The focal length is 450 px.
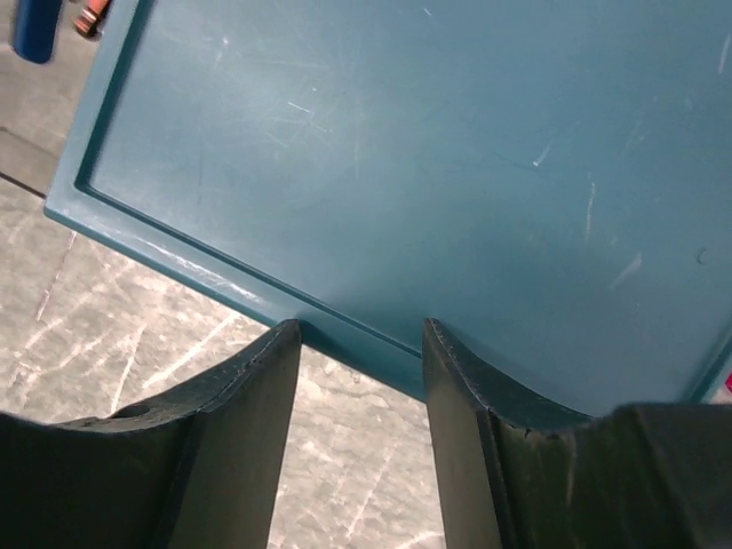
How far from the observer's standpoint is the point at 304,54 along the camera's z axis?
0.463ft

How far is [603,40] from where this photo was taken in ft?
0.438

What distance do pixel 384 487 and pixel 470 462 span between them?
293mm

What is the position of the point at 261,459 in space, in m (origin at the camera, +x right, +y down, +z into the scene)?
(-0.026, 0.042, 0.100)

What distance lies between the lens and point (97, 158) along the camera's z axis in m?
0.151

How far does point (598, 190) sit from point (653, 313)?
44 mm

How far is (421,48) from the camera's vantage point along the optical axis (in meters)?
0.138

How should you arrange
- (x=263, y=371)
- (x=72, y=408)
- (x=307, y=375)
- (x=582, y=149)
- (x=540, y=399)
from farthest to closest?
(x=72, y=408) > (x=307, y=375) > (x=582, y=149) > (x=263, y=371) > (x=540, y=399)

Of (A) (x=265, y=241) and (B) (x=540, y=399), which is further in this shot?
(A) (x=265, y=241)

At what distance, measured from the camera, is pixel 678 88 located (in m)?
0.134

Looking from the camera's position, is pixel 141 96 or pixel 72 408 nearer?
pixel 141 96

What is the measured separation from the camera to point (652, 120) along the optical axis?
13.6 cm

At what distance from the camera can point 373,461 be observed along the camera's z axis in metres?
0.333

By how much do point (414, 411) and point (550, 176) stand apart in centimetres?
22.7

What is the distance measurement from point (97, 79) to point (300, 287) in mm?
95

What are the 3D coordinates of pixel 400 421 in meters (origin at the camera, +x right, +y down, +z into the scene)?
(0.019, 0.108, 0.326)

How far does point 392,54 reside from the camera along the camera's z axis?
5.47 inches

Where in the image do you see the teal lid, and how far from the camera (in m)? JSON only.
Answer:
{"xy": [400, 149], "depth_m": 0.143}
